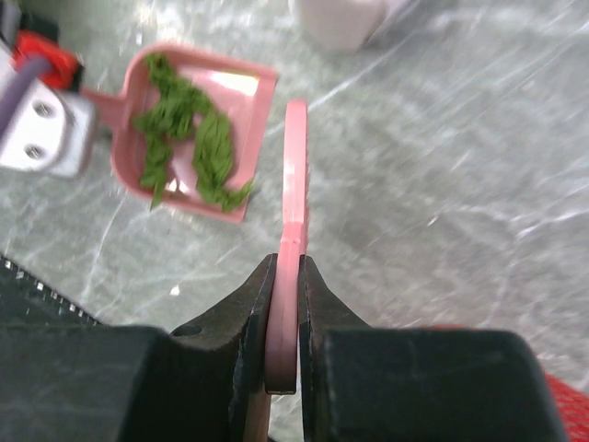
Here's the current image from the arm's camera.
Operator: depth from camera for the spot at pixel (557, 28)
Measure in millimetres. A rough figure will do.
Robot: 332 mm.
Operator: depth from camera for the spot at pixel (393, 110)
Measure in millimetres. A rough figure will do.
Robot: 342 mm.
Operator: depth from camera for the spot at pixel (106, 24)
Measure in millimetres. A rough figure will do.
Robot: 338 mm.
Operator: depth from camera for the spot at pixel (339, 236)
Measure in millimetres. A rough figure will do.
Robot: 355 mm.
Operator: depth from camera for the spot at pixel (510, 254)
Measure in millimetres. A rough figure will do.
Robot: 354 mm.
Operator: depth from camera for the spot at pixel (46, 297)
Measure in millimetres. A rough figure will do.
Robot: 365 mm.
